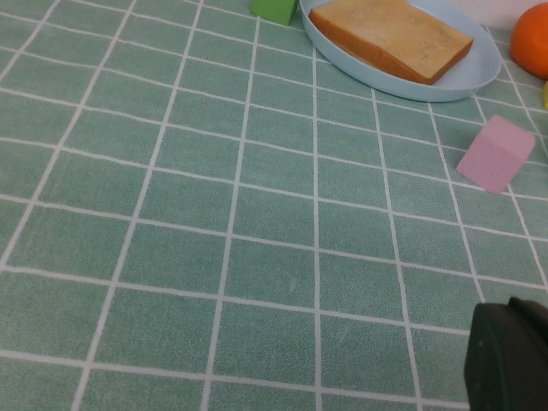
the spot at [410, 279] distance from lens (centimetres) ... 26.5
camera-to-spot at [354, 188] distance (centimetres) ... 30.8
the spot at [473, 25] minus the spot at [375, 111] depth (centimetres) ... 10.4
the spot at [231, 390]/the spot at [78, 242] farther from lens ... spot at [78, 242]
